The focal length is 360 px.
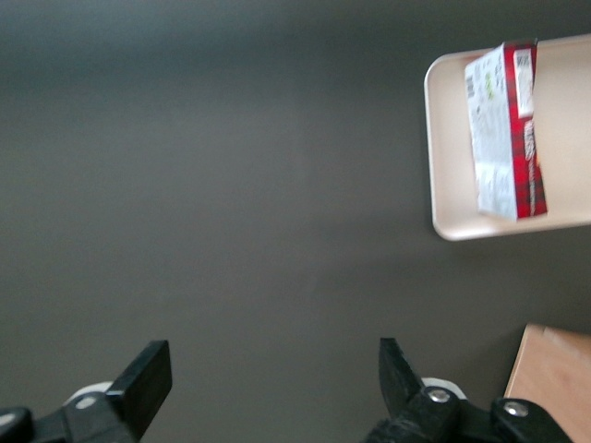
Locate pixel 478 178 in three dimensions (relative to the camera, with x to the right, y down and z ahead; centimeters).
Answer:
(26.9, -7.1, 53.2)

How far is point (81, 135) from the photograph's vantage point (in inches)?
21.01

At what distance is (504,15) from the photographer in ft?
1.632

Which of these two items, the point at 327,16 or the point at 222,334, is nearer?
the point at 327,16

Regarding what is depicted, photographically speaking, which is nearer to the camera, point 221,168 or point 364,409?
point 221,168

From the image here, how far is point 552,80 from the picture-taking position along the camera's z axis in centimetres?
51.1

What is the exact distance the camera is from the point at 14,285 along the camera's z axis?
57.6cm

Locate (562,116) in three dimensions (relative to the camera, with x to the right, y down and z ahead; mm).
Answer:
(387, -160, 520)

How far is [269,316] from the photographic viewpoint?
578 millimetres

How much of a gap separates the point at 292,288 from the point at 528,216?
1.114 ft

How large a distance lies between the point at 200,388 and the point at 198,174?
1.172ft

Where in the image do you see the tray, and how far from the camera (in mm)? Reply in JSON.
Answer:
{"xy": [449, 147], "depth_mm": 526}

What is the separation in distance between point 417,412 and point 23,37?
26.56 inches

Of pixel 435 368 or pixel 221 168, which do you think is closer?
pixel 221 168

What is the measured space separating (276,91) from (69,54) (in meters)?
0.303

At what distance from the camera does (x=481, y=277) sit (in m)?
0.562

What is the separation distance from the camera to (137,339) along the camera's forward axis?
23.19 inches

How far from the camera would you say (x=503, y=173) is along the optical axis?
1.498 ft
